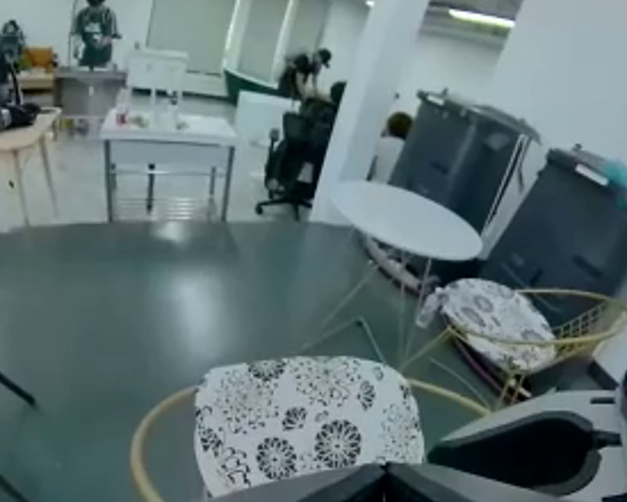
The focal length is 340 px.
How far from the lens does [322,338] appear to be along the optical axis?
144.7 centimetres

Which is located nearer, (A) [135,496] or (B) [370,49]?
(A) [135,496]

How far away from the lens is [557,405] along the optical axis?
151 millimetres

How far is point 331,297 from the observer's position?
67.71 inches

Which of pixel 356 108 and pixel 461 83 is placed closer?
pixel 356 108

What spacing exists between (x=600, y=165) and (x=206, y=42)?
711.2cm

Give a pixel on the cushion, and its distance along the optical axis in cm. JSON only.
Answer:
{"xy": [306, 420], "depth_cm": 59.2}

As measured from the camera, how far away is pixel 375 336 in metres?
1.52

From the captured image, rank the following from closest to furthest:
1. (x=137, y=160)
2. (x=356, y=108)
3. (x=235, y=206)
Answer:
(x=137, y=160) → (x=356, y=108) → (x=235, y=206)

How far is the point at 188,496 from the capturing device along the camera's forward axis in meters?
0.82

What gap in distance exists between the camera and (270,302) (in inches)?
62.70

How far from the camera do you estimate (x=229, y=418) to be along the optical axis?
0.54 meters

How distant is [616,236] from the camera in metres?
0.92

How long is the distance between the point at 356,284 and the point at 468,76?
440.0cm

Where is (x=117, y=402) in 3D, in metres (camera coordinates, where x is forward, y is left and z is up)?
(1.020, 0.651, -0.467)

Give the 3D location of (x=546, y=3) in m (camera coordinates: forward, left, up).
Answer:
(1.717, -1.424, 1.706)

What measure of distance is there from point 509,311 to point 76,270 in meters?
1.83

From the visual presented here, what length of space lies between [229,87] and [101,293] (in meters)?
6.41
